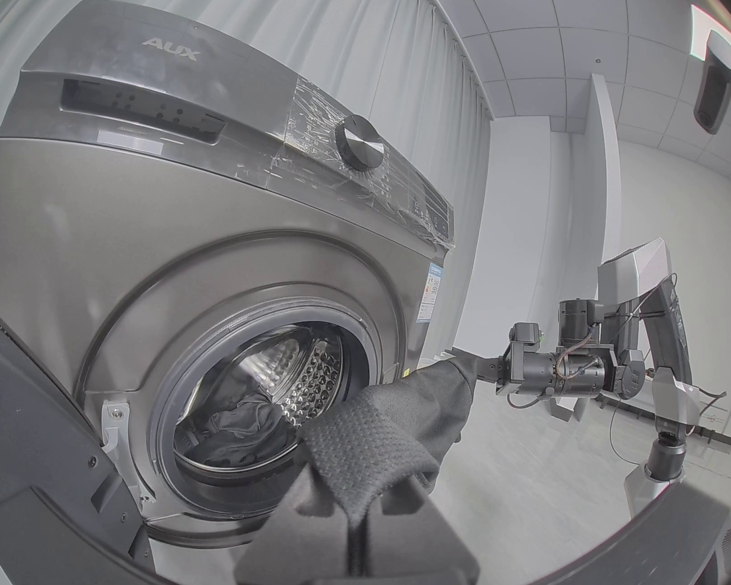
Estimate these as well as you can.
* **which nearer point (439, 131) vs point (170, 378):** point (170, 378)
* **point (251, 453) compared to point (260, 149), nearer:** point (260, 149)
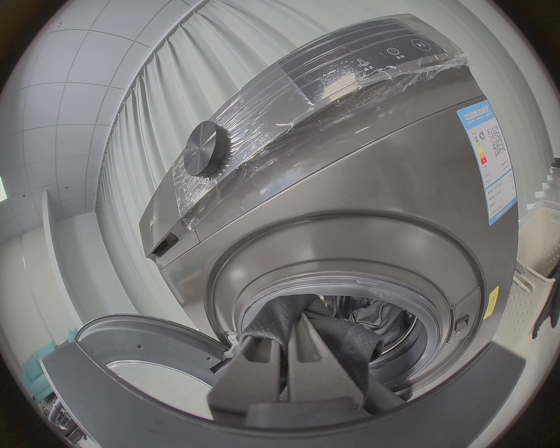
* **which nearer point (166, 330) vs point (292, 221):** point (292, 221)
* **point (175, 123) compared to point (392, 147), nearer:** point (392, 147)
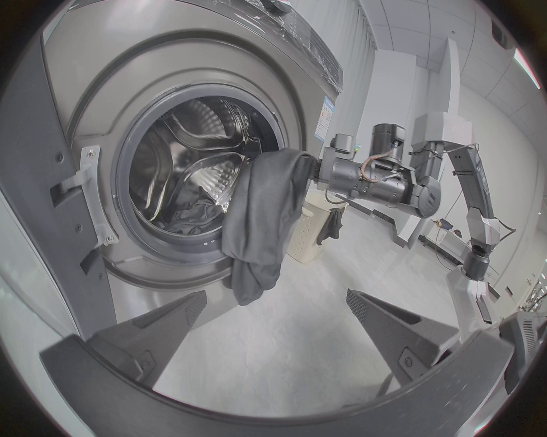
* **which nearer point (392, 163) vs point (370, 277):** point (392, 163)
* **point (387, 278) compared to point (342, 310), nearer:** point (342, 310)
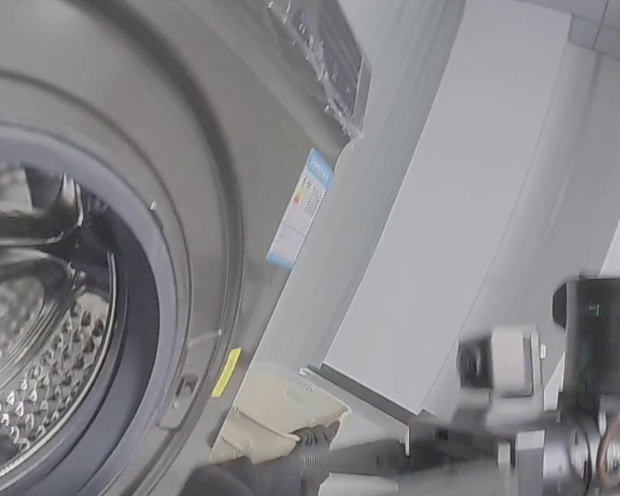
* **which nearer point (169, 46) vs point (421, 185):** point (169, 46)
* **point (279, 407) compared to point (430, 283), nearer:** point (279, 407)
